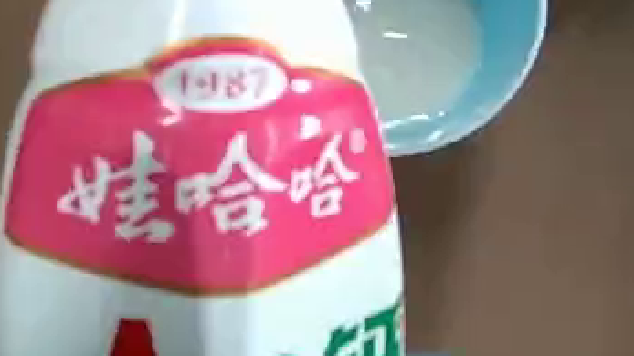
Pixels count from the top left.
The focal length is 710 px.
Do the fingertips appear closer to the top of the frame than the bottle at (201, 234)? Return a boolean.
false
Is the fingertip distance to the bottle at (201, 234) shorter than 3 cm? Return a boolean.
false
